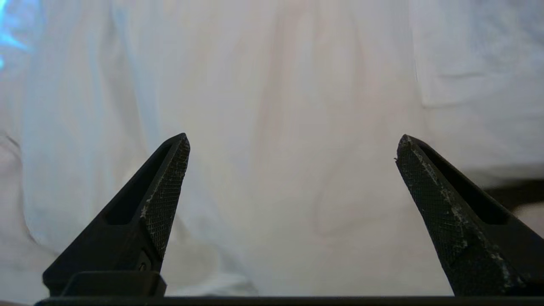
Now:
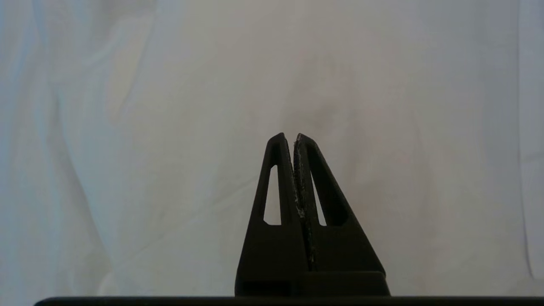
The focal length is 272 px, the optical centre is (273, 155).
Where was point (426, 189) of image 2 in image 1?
[366, 77]
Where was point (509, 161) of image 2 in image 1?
[413, 50]
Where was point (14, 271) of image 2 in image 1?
[46, 183]
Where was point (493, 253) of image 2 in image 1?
[408, 109]
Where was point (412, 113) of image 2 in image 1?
[356, 32]
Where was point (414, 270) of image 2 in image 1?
[362, 132]
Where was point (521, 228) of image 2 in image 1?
[422, 89]
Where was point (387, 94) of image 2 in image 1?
[340, 22]
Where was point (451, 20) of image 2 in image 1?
out of view
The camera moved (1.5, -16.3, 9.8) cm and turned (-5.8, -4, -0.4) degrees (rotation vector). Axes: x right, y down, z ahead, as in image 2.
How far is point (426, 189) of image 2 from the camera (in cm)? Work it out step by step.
In image 1: (366, 77)
Lens distortion: small
With the camera's turn undone = (366, 77) rotated by (5.8, 4, 0.4) degrees = (392, 44)
Disparity in y = 44 - 189 = -145 px
Pixels from centre = 44 - 155 = -111 px
Depth = (focal length * move down - pixels from centre * move ahead) / disparity = (272 * (-16.3) - (-111) * 9.8) / (-145) = (-4433.6 - (-1087.8)) / (-145) = -3345.8 / (-145) = 23.1 cm
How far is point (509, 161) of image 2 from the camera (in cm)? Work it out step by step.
In image 1: (413, 50)
Lens distortion: small
With the camera's turn undone = (413, 50) rotated by (5.8, 4, 0.4) degrees = (446, 13)
Disparity in y = 13 - 161 = -148 px
Pixels from centre = 13 - 155 = -142 px
Depth = (focal length * move down - pixels from centre * move ahead) / disparity = (272 * (-16.3) - (-142) * 9.8) / (-148) = (-4433.6 - (-1391.6)) / (-148) = -3042 / (-148) = 20.6 cm
